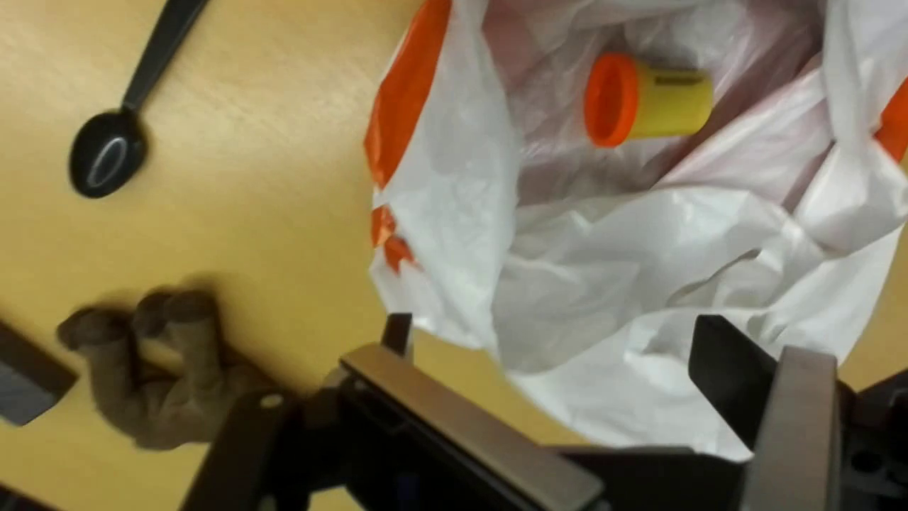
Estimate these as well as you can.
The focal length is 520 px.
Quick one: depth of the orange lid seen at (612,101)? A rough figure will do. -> 0.30 m.
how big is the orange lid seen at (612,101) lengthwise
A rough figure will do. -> 0.05 m.
